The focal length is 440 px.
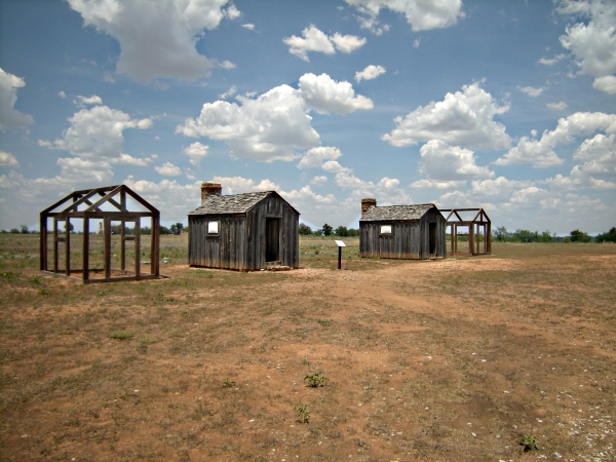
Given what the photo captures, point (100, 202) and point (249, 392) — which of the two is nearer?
point (249, 392)

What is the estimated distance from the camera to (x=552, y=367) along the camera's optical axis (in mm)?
7324

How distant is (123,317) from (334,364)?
19.1ft

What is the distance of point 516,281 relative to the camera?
17766mm

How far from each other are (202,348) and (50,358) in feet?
8.17

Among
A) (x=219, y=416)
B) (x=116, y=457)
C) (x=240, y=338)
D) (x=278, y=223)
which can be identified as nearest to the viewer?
(x=116, y=457)

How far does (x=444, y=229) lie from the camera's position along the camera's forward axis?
3297cm

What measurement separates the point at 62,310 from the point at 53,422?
6823 millimetres

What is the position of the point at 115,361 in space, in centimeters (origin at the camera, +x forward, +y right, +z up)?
(733, -317, -216)

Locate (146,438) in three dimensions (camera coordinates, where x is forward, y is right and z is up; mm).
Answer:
(4875, -1772, -2279)

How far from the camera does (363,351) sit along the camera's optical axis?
318 inches

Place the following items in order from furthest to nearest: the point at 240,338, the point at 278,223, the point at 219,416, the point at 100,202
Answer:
the point at 278,223, the point at 100,202, the point at 240,338, the point at 219,416

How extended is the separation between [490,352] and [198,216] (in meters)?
17.9

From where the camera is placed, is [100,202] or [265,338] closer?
[265,338]

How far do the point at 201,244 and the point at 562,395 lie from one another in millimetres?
19295

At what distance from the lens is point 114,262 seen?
25.8m

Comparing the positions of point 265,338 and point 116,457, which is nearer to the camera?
point 116,457

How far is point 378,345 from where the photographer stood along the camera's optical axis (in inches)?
333

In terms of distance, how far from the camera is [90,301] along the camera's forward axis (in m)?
12.6

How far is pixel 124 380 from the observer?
6.52m

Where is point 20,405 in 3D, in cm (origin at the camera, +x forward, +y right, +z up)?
(566, -367, -222)

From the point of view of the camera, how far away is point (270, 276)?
1938 cm

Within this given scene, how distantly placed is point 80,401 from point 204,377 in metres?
1.68
